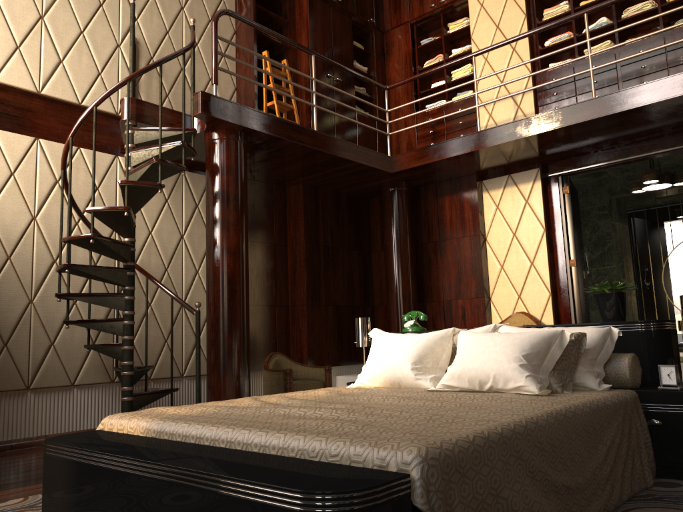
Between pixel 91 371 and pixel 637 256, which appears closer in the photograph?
pixel 91 371

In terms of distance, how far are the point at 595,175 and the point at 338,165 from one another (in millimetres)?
2987

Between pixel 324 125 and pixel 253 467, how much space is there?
4.91 meters

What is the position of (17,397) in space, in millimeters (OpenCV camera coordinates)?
(-2162, 945, 3942)

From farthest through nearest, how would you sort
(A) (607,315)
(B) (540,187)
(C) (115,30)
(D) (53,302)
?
(B) (540,187) > (C) (115,30) > (D) (53,302) > (A) (607,315)

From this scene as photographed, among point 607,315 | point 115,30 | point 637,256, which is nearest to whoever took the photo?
point 607,315

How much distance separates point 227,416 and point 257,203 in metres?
3.88

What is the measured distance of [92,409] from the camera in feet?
14.1

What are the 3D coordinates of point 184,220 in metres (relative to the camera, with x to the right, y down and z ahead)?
(-1.35, -0.31, 5.08)

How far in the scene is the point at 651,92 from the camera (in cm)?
420

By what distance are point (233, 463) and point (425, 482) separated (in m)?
0.49

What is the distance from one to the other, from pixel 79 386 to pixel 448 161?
357 cm

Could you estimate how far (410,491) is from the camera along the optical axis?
50.1 inches

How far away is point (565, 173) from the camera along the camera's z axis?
214 inches

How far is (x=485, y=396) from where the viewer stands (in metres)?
2.18

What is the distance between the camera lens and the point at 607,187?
660 centimetres

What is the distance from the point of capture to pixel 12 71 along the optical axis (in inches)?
164

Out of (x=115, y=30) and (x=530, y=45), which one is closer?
(x=115, y=30)

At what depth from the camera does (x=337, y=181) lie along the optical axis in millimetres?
5918

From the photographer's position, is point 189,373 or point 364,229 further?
point 364,229

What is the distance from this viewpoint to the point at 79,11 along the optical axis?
4.59 meters

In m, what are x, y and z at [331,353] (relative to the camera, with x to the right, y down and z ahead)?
(-0.10, 0.97, 5.90)

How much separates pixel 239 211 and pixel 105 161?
47.2 inches
